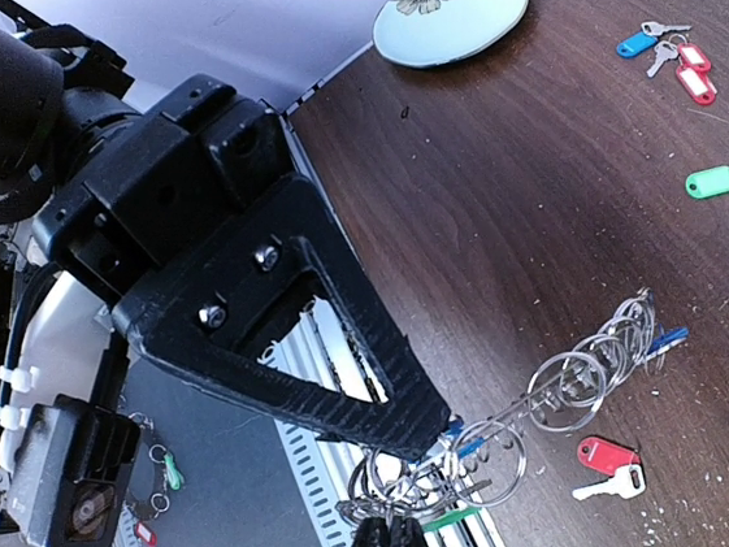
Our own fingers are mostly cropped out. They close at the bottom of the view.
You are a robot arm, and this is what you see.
- shift to point the jaws at the green-tagged key at (720, 179): Right 0.268 m and up 0.066 m
- the red-tagged key at (602, 455) L/R of the gripper: Right
- tool tip to the red-tagged key at (602, 455) along axis: 0.147 m
- TCP to the green-tagged key at (720, 179) along tool axis: 0.227 m
